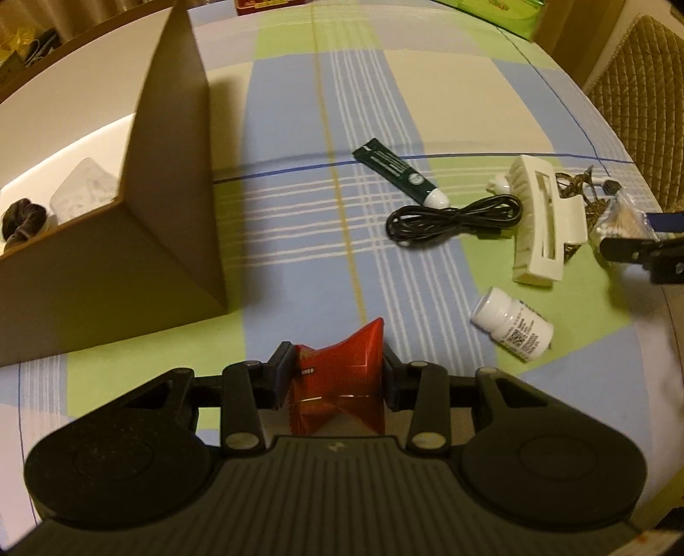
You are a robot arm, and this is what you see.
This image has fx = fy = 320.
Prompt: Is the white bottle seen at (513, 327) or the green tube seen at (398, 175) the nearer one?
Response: Closer: the white bottle

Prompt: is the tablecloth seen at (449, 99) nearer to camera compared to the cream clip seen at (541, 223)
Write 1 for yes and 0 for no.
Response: 0

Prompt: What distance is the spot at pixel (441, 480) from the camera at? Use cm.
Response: It's roughly 4.9 centimetres from the lens.

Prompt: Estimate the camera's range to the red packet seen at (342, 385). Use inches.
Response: The red packet seen at (342, 385) sits about 4.7 inches away.

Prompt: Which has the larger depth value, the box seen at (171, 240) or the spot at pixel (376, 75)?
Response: Probably the spot at pixel (376, 75).

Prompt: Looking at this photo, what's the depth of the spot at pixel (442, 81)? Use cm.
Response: Maybe 27.6 centimetres.

